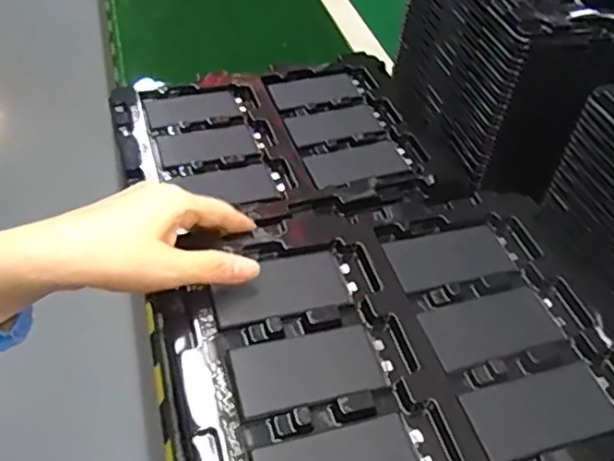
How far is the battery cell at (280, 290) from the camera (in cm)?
39.6
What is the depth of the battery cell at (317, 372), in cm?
36.2
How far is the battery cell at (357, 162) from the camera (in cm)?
54.5
